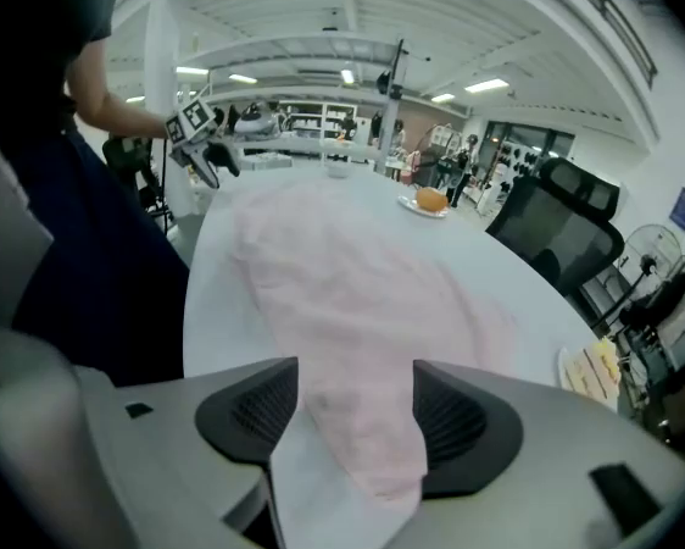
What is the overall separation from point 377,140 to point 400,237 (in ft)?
5.996

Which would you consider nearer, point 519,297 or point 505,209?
point 519,297

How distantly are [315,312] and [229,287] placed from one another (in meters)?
0.121

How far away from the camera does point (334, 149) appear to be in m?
1.296

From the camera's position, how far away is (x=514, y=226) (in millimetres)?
581

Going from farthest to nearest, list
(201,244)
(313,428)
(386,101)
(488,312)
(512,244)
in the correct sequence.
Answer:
(386,101)
(512,244)
(201,244)
(488,312)
(313,428)

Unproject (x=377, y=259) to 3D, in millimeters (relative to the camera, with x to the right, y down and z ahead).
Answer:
(56, -25, 290)

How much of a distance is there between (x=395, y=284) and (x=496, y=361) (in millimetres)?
171

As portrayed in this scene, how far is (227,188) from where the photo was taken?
19.12 inches

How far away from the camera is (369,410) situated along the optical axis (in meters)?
0.141

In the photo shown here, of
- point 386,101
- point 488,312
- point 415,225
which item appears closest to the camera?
point 488,312

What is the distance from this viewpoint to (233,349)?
16.7 cm

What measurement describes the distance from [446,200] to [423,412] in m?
0.540

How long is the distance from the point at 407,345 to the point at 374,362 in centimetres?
4.3

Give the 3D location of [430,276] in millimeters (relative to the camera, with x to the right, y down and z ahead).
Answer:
(142, 4, 275)

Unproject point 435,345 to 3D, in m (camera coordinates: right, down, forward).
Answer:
(0.106, 0.083, 0.188)

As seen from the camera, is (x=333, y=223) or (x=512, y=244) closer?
(x=333, y=223)

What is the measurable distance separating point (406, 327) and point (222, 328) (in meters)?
0.209

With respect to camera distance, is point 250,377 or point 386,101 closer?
point 250,377

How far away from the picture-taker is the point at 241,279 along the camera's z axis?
234 mm

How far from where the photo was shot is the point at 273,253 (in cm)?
27.8

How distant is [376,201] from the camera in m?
0.485

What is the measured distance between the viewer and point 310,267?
0.261m
